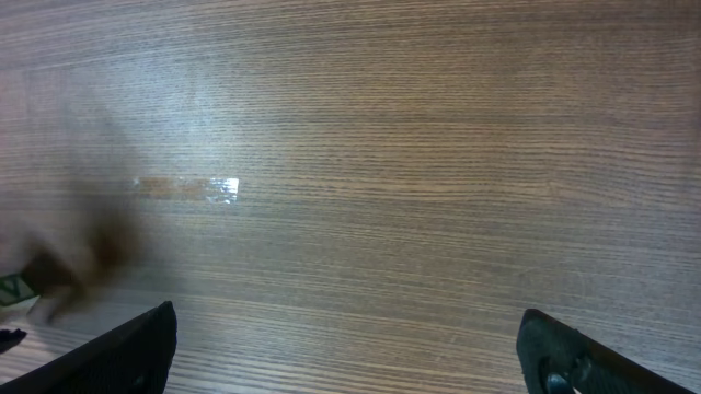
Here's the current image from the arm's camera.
### quick q: point column 670, row 302 farther from cam than point column 122, row 219? Reply YES or NO.
NO

### Please report the distance between the lens and point column 389, row 338.
24.8 centimeters

### Find the real distance, not the image one, between point column 122, row 219 and point column 670, row 302.
38.7 centimeters

### Answer this for the image: point column 486, row 118 closer to the camera than point column 138, row 64? Reply YES or NO.
YES

### What distance separates point column 561, row 317 from the camera?
22.5 centimeters

### Report the point-to-point distance between point column 486, row 118 and point column 156, row 292.
28.0 centimeters

### What's the distance to point column 156, row 292 from the camera position?
28.4 centimeters

